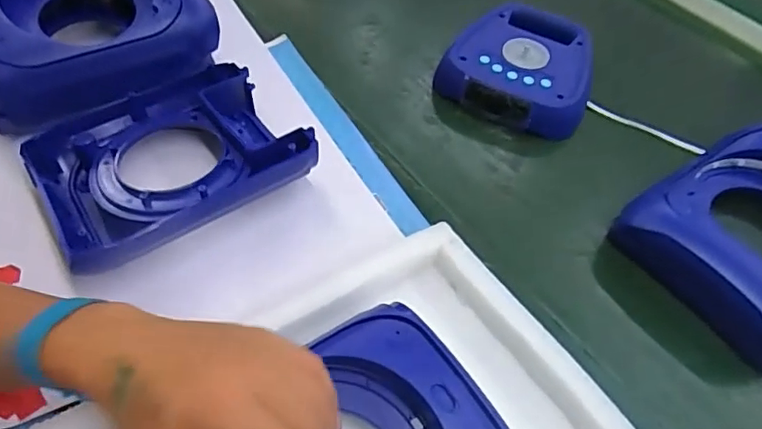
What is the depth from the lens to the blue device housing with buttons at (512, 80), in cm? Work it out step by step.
Edge pixels: (444, 52), (589, 100)
Actual size parallel to the image plane ≈ 17.6 cm
Size in the image = sqrt((589 - 444)^2 + (100 - 52)^2) = 153 px
Focal length ≈ 560 px
Distance = focal length * actual size / size in the image = 560 * 17.6 / 153 = 64.4 cm
